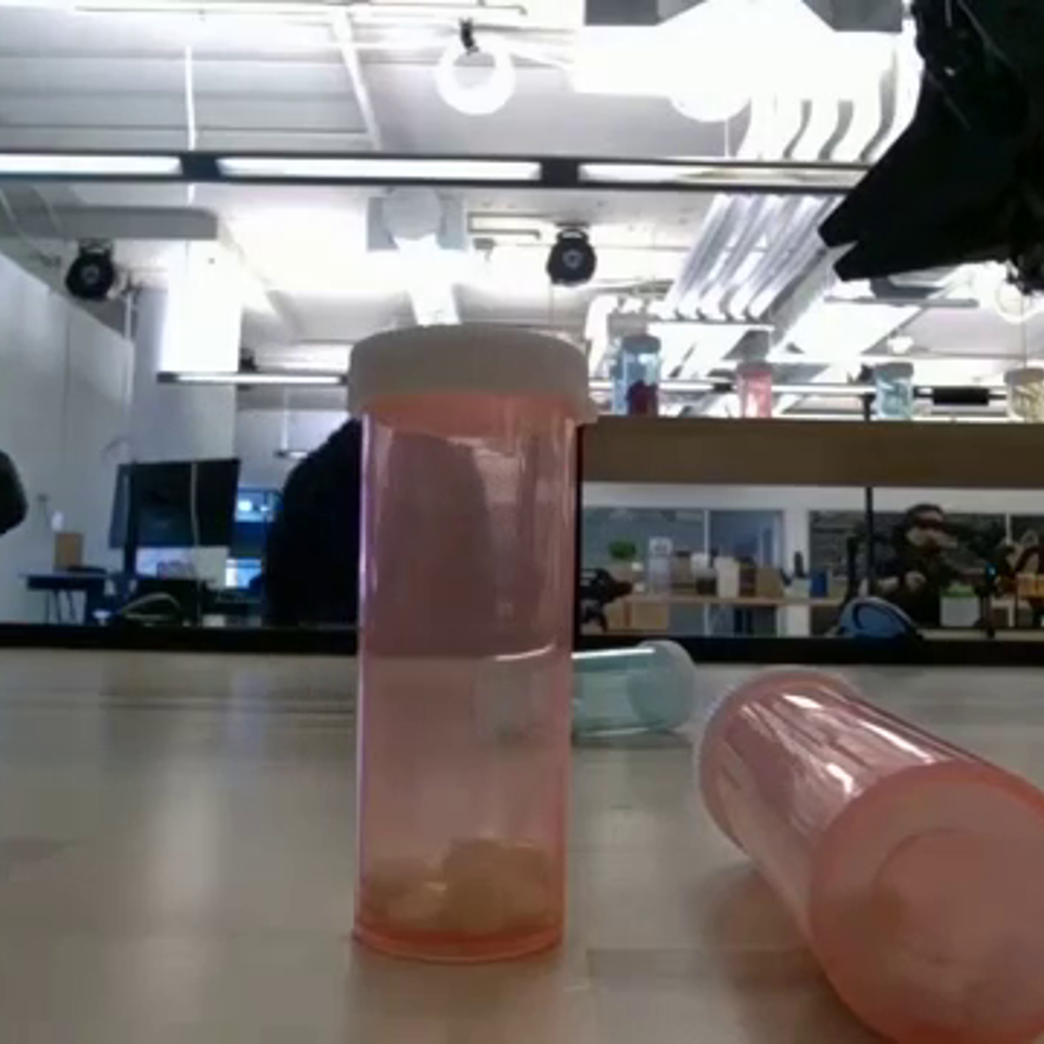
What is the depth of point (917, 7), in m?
0.429
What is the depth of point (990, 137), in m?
0.372
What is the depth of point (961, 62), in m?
0.450
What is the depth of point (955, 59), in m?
0.452
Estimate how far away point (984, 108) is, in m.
0.375
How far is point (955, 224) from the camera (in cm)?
45.3
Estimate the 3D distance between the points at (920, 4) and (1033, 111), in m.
0.120
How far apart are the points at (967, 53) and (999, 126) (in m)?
0.093
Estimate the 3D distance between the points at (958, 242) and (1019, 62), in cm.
12.3
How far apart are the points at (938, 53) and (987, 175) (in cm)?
11.8
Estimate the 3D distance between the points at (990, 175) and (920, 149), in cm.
3.6
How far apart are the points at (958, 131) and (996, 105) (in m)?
0.025
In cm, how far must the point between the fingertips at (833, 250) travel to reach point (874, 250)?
2.7
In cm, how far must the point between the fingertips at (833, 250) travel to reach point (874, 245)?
2.8
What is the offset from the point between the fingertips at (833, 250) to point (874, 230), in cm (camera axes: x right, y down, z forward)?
0.8, 0.0, -3.1
